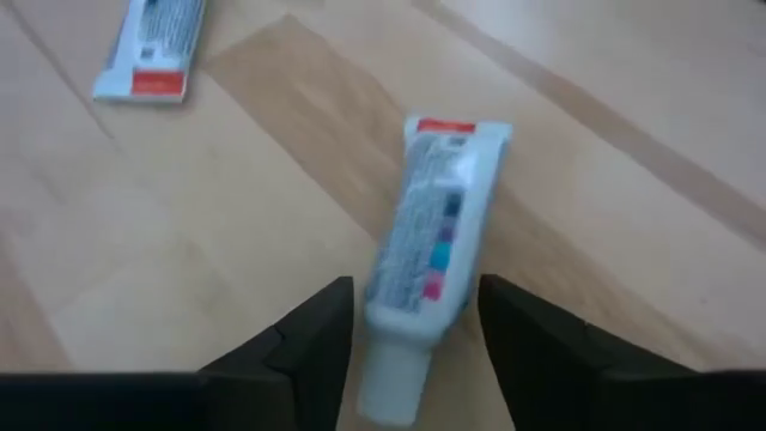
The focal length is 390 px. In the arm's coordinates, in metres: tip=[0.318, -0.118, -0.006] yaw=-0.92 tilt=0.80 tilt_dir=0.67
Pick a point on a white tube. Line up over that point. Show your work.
White tube: pixel (419, 289)
Spot straight below the gripper: (421, 287)
Error right in the picture ≈ -0.001 m
Error up in the picture ≈ -0.005 m
Picture right, in the arm's axes = (cos(yaw), sin(yaw)) = (cos(-0.92), sin(-0.92)) = (0.606, -0.796)
Picture up, in the arm's axes = (-sin(yaw), cos(yaw)) = (0.796, 0.606)
Move = error right × picture right + error up × picture up = -0.001 × (0.606, -0.796) + (-0.005) × (0.796, 0.606) = (-0.005, -0.002) m
Goal = tip + move = (0.318, -0.118) + (-0.005, -0.002) = (0.313, -0.120) m
Distance to move = √((-0.005)² + (-0.002)²) = 0.005 m
Lined up before the move (within 0.02 m)? 0.005 < 0.02, so yes
